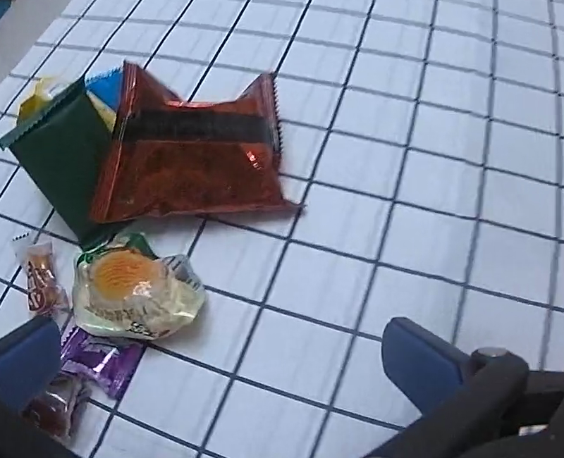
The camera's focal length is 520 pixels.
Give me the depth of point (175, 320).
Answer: 0.234 m, roughly.
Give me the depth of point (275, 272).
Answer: 0.269 m, roughly.
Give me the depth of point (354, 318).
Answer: 0.253 m, roughly.
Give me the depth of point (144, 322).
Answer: 0.233 m, roughly.
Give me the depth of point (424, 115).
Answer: 0.311 m, roughly.
